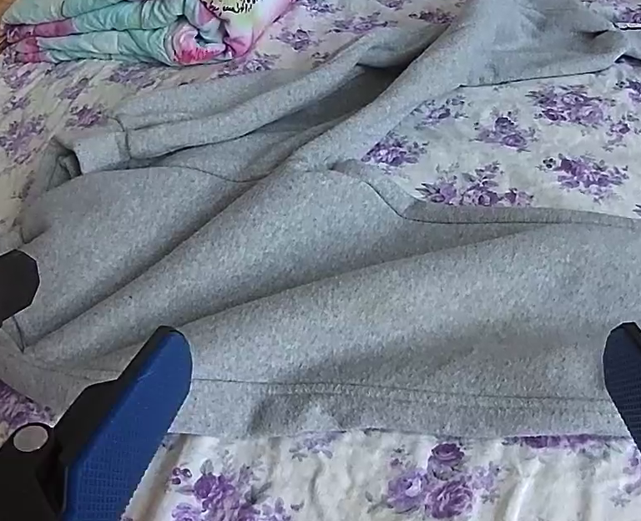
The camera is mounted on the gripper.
the depth at point 623,221 (centimetres)?

31.2 cm

I need to know: is point 466,42 nearer the camera than point 206,75 is?

Yes

What distance separates point 214,277 from the camera (centimetres)?

30.3 cm

So how far away from us is point 33,225 in this picture (centimetres)?

31.7 cm

I need the actual distance from point 604,167 to point 259,45, not the on-screen one. (Unit: centimetres)

38.1 cm

closest to cam between point 604,167 and point 259,45?

Point 604,167

